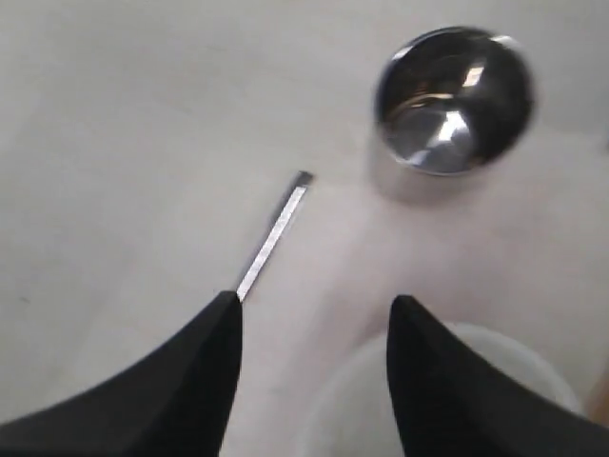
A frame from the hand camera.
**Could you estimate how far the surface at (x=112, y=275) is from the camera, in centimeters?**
29.0

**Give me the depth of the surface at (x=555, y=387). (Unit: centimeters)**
21.3

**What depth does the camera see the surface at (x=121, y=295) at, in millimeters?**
288

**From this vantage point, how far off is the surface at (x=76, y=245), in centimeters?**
29.6

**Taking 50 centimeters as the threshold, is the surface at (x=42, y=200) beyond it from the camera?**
No

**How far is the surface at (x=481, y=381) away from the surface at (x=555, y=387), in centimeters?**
16.6

